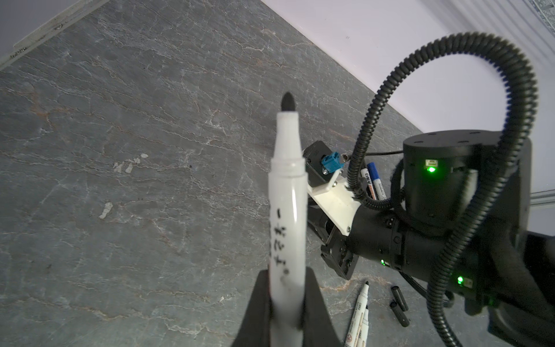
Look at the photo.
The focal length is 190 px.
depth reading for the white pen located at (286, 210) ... 64 millimeters
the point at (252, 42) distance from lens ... 384 millimeters
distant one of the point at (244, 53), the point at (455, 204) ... the point at (244, 53)
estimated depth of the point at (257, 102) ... 345 millimeters
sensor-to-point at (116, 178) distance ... 227 millimeters
